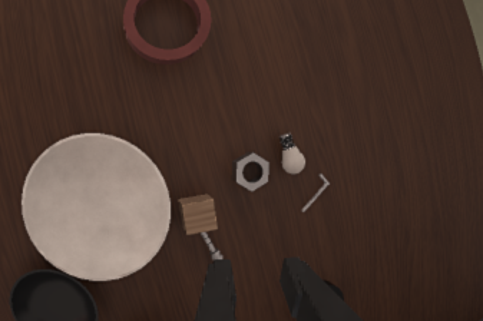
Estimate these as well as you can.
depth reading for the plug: 14.9 inches.
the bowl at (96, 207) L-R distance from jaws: Left 5.5 inches.
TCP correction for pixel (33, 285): Left 8.7 inches and down 6.8 inches.
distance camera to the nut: 15.5 inches.
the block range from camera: 13.9 inches.
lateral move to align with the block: Left 0.9 inches.
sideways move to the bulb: Right 3.4 inches.
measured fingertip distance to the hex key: 11.8 inches.
